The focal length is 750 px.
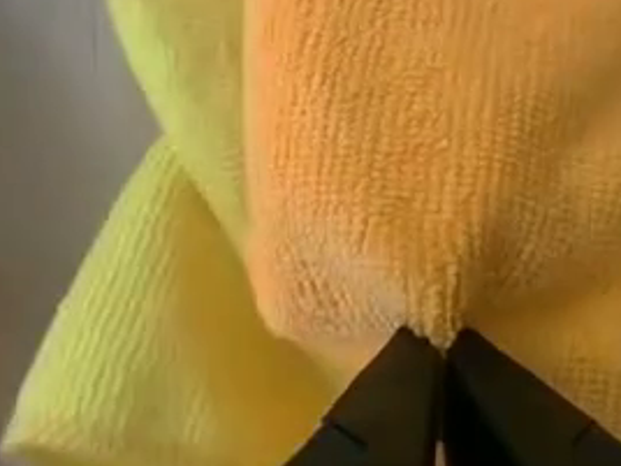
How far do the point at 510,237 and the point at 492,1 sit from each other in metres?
0.040

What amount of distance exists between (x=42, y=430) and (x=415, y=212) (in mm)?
74

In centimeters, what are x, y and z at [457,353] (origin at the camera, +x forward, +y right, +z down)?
(9.2, 1.8, 1.5)

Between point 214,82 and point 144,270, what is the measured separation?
0.037 metres

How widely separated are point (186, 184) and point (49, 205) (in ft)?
0.153

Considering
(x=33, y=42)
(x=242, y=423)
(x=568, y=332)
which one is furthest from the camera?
(x=33, y=42)

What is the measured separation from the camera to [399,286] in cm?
10.8

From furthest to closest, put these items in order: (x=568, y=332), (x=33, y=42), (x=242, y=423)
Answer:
(x=33, y=42), (x=242, y=423), (x=568, y=332)

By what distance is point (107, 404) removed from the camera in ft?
0.426

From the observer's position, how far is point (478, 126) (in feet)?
0.372

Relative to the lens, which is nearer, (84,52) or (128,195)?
(128,195)

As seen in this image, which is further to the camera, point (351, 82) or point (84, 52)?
point (84, 52)

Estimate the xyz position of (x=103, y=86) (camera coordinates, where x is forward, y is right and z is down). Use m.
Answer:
(0.176, -0.047, -0.033)

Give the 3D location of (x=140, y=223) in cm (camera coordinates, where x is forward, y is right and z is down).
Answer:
(14.4, -3.2, -0.2)

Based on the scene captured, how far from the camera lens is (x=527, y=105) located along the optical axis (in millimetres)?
114

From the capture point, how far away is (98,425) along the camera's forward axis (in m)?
0.129

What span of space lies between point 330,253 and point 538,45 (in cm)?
4.7

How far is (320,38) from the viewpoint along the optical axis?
12.2 cm

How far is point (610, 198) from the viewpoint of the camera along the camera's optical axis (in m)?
0.113

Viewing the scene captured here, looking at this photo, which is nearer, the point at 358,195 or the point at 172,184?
the point at 358,195

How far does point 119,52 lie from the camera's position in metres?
0.175

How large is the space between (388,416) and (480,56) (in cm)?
6.5

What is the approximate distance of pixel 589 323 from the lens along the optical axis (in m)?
0.113
